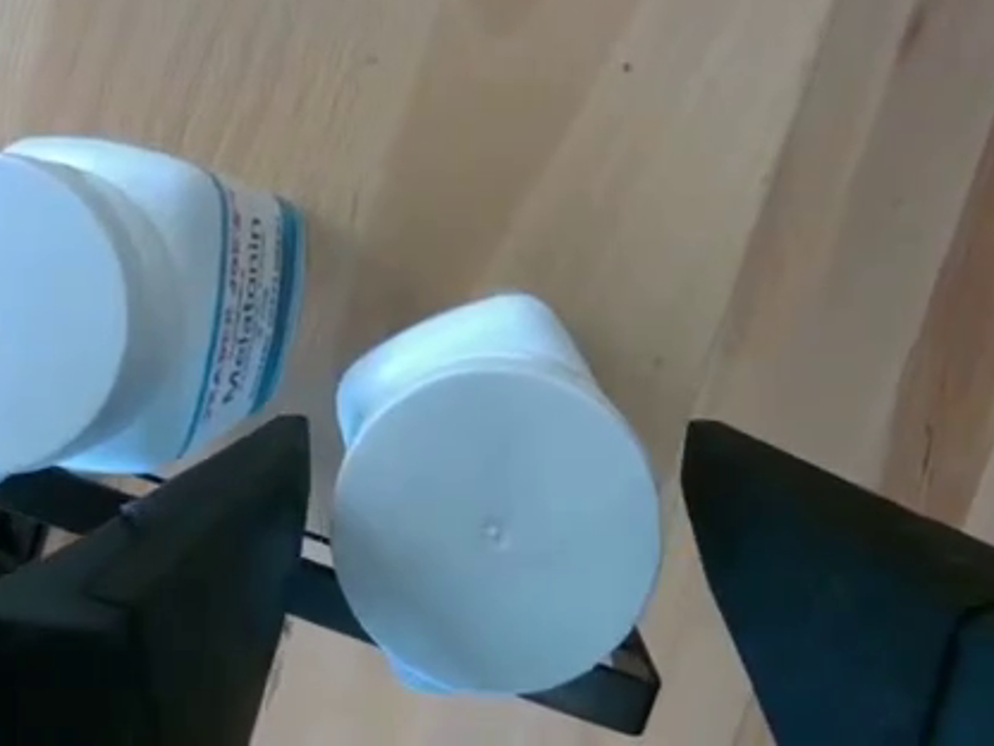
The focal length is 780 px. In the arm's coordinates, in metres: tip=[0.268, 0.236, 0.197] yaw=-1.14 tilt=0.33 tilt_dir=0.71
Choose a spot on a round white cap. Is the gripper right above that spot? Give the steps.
Round white cap: pixel (493, 520)
Where the gripper would land: (513, 457)
Gap right in the image ≈ -0.002 m
Gap up in the image ≈ -0.002 m
Image right, in the arm's axes = (cos(yaw), sin(yaw)) = (cos(-1.14), sin(-1.14)) = (0.418, -0.909)
Image up, in the arm's axes = (-sin(yaw), cos(yaw)) = (0.909, 0.418)
Move = gap right · image right + gap up · image up = -0.002 · (0.418, -0.909) + (-0.002) · (0.909, 0.418) = (-0.003, 0.001) m
New position = tip + move = (0.268, 0.236) + (-0.003, 0.001) = (0.265, 0.237) m
Distance to move = √((-0.003)² + 0.001²) = 0.003 m
Lined up (within 0.02 m)? 0.003 < 0.02, so yes
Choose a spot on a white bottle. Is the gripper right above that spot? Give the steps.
White bottle: pixel (63, 295)
Where the gripper would land: (513, 457)
Gap right in the image ≈ -0.052 m
Gap up in the image ≈ 0.023 m
Image right, in the arm's axes = (cos(yaw), sin(yaw)) = (cos(-1.14), sin(-1.14)) = (0.418, -0.909)
Image up, in the arm's axes = (-sin(yaw), cos(yaw)) = (0.909, 0.418)
Move = gap right · image right + gap up · image up = -0.052 · (0.418, -0.909) + 0.023 · (0.909, 0.418) = (-0.001, 0.057) m
New position = tip + move = (0.268, 0.236) + (-0.001, 0.057) = (0.267, 0.293) m
Distance to move = √((-0.001)² + 0.057²) = 0.057 m
Lined up (within 0.02 m)? 0.057 ≥ 0.02, so no
